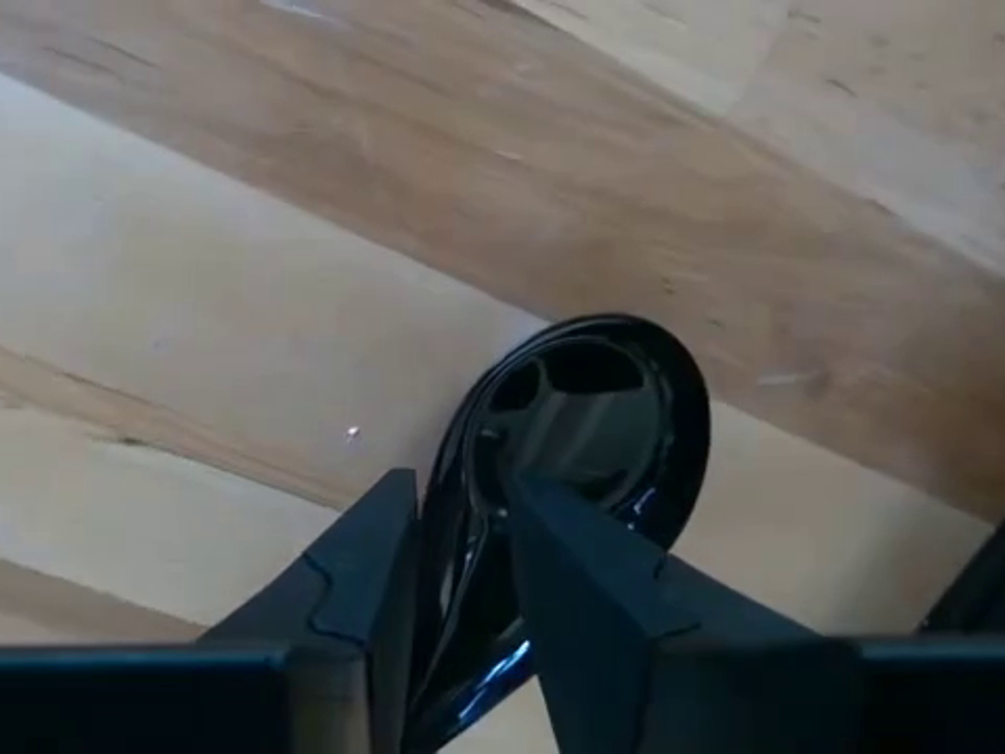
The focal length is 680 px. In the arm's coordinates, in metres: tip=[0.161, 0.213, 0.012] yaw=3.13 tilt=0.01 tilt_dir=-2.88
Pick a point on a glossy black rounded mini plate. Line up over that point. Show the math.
Glossy black rounded mini plate: at (587, 409)
Spot straight below the gripper: (462, 452)
Gap right in the image ~ 0.024 m
Gap up in the image ~ 0.006 m
Image right, in the arm's axes = (cos(yaw), sin(yaw)) = (cos(3.13), sin(3.13)) = (-1.000, 0.012)
Image up, in the arm's axes = (-sin(yaw), cos(yaw)) = (-0.012, -1.000)
Move = gap right * image right + gap up * image up = 0.024 * (-1.000, 0.012) + 0.006 * (-0.012, -1.000) = (-0.024, -0.006) m
Target = tip + move = (0.161, 0.213) + (-0.024, -0.006) = (0.137, 0.207) m
Distance to move = sqrt((-0.024)**2 + (-0.006)**2) = 0.025 m
Lined up already (within 0.02 m)? 0.025 >= 0.02, so no
